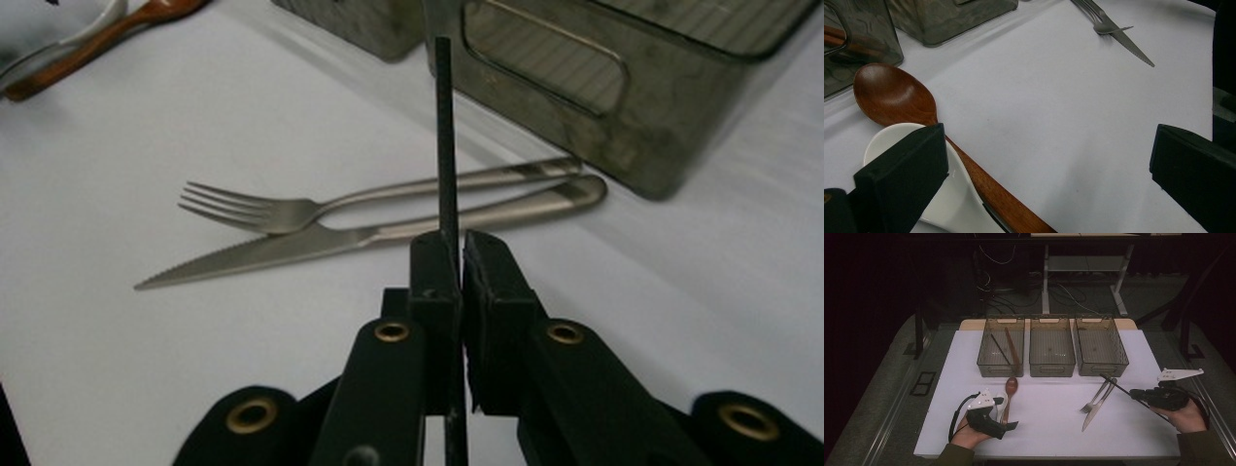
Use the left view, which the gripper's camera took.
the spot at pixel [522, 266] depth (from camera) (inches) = 7
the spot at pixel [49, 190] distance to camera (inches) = 10
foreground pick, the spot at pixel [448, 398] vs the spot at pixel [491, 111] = spot at pixel [448, 398]
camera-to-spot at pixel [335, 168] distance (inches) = 9
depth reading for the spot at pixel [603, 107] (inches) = 7
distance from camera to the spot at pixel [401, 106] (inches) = 10
